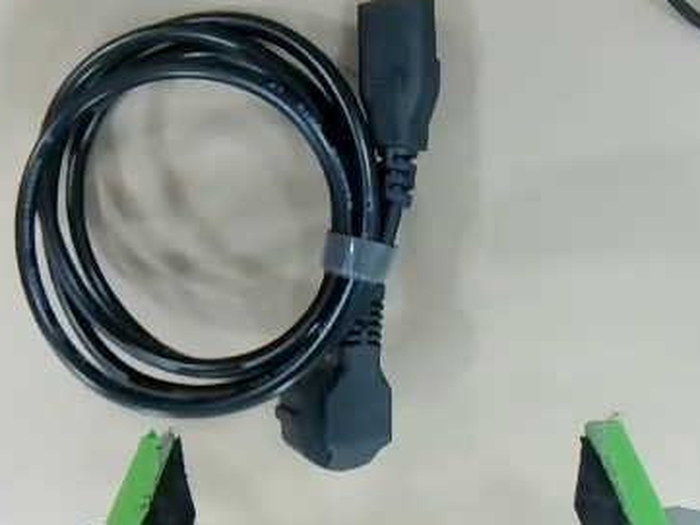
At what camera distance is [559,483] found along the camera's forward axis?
0.27 metres

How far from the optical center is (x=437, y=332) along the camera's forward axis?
24.7 cm

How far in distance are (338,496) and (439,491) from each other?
4.2cm

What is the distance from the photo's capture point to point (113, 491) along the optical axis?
0.963 ft

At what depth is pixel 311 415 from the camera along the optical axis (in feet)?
0.70

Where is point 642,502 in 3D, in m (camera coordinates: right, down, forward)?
(0.050, 0.041, 0.108)

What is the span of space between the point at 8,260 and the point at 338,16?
0.16m

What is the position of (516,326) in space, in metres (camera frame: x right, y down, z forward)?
(0.059, 0.023, 0.243)

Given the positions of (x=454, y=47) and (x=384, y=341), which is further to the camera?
(x=384, y=341)

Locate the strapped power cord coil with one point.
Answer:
(357, 258)

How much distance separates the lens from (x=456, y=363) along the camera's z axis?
251 millimetres

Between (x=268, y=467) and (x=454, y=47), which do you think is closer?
(x=454, y=47)

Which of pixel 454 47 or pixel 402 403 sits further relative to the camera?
pixel 402 403

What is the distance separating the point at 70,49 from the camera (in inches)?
8.76

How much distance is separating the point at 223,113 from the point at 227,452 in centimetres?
13.6

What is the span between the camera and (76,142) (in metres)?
0.23

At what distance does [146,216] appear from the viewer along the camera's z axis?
0.24 m

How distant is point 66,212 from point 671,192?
0.21 meters
